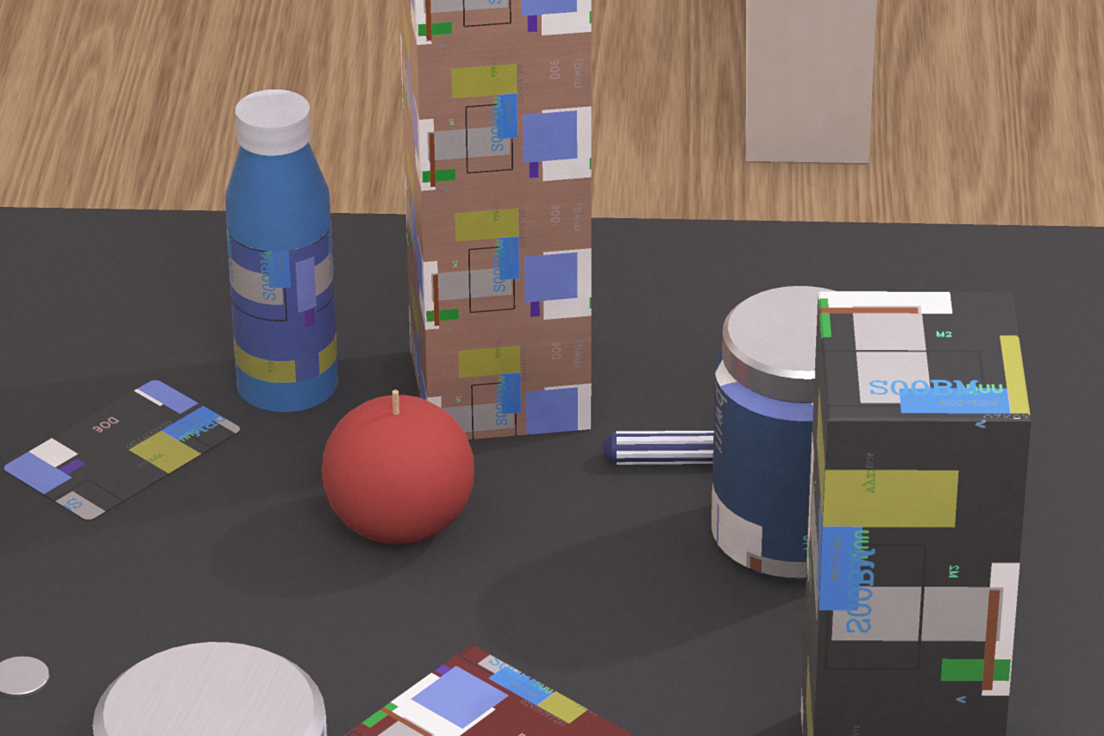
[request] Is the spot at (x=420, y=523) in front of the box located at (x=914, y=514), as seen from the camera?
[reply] no
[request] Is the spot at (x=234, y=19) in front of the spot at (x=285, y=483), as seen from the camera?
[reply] no
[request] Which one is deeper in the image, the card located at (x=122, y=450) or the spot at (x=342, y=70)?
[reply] the spot at (x=342, y=70)
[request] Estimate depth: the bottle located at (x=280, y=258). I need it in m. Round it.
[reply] 1.6m
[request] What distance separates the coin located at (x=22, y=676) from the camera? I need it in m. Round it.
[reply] 1.5m
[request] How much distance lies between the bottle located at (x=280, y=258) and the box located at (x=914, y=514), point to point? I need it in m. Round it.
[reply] 0.4m
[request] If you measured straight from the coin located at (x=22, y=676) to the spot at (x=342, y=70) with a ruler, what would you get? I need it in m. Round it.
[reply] 2.1m
